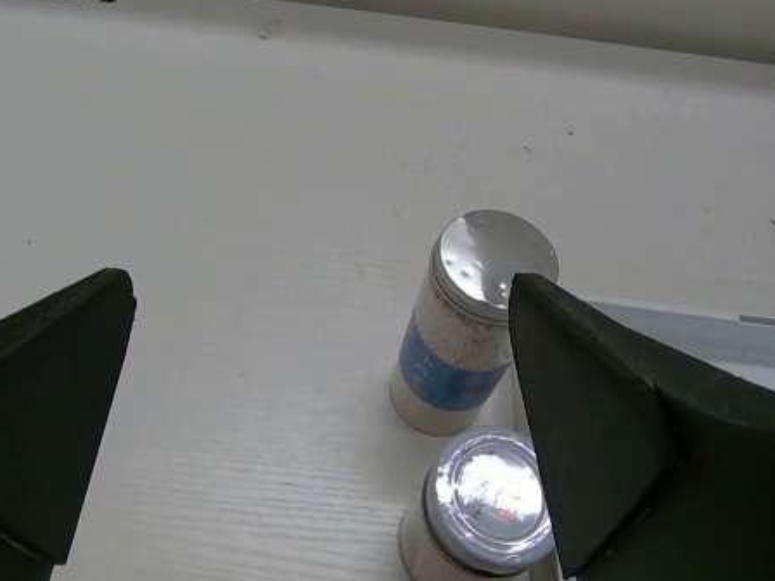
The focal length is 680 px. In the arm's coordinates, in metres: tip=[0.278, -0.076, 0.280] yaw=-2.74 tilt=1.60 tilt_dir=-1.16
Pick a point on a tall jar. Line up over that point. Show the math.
Tall jar: pixel (455, 350)
Spot straight below the gripper: (268, 579)
Offset right in the image ~ 0.081 m
Offset up in the image ~ 0.082 m
Image right, in the arm's axes = (cos(yaw), sin(yaw)) = (cos(-2.74), sin(-2.74)) = (-0.920, -0.391)
Image up, in the arm's axes = (-sin(yaw), cos(yaw)) = (0.391, -0.920)
Move = offset right * image right + offset up * image up = 0.081 * (-0.920, -0.391) + 0.082 * (0.391, -0.920) = (-0.042, -0.107) m
Target = tip + move = (0.278, -0.076) + (-0.042, -0.107) = (0.236, -0.183) m
Length of the move = sqrt((-0.042)**2 + (-0.107)**2) = 0.115 m
Already lined up (within 0.02 m)? 0.115 >= 0.02, so no
